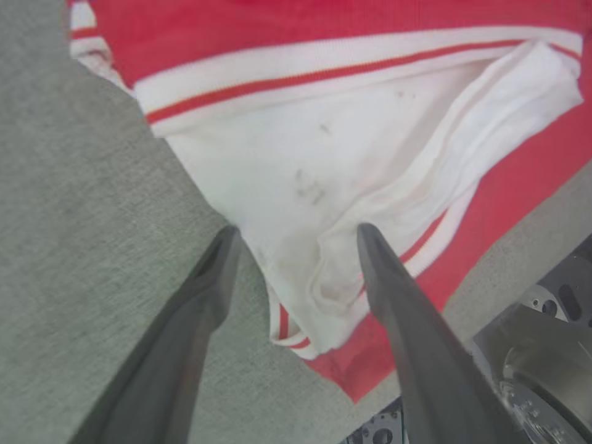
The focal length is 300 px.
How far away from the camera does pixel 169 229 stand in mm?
125

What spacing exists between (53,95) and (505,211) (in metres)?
0.213

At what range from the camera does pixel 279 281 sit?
12.5 centimetres

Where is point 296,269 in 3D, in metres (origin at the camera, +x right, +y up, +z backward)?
(0.001, -0.019, -0.124)

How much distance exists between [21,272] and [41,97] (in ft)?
0.227

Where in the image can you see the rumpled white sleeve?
(320, 155)

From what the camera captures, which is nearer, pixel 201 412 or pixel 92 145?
pixel 92 145

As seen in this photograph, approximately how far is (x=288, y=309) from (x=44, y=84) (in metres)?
0.130

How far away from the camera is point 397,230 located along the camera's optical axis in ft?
0.406

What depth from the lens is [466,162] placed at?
0.119 metres

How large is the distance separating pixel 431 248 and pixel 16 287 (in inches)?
6.85

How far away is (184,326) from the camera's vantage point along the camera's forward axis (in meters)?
0.072

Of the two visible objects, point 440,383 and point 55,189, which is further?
point 55,189

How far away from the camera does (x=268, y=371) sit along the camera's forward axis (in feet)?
0.467

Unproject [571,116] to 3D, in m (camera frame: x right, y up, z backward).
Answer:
(0.147, 0.056, -0.145)

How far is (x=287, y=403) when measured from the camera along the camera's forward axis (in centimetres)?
14.7

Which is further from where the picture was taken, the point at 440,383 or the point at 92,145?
the point at 92,145

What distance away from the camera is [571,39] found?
114 mm
